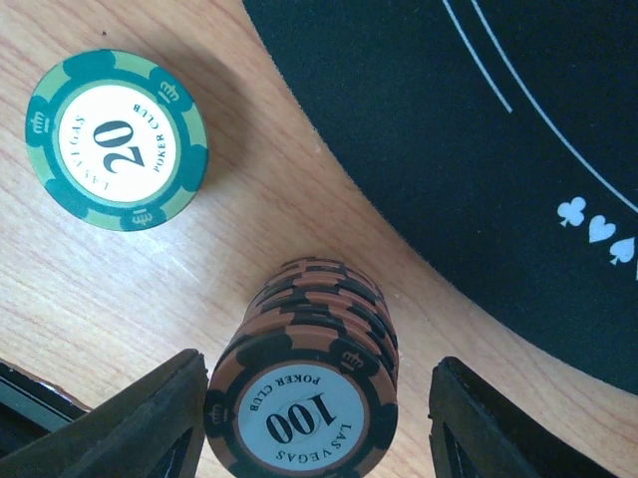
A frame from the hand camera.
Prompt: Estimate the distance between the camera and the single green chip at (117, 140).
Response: The single green chip at (117, 140) lies at roughly 8.8 centimeters from the camera.

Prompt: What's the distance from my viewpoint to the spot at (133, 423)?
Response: From the viewpoint of this photo, the spot at (133, 423) is 6.3 centimeters away.

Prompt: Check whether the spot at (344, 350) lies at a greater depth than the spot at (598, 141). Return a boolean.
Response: false

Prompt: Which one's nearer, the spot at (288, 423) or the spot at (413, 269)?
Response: Measured from the camera, the closer of the spot at (288, 423) and the spot at (413, 269) is the spot at (288, 423).

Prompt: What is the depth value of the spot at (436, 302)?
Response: From the look of it, the spot at (436, 302) is 12.4 centimeters from the camera.

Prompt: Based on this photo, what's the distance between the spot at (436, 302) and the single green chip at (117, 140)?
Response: The estimated distance from the single green chip at (117, 140) to the spot at (436, 302) is 10.0 centimeters.

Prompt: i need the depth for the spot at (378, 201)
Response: Measured from the camera, the spot at (378, 201) is 11.4 centimeters away.

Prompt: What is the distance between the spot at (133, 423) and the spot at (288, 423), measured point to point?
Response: A string stretched from the spot at (133, 423) to the spot at (288, 423) would measure 3.0 centimeters.

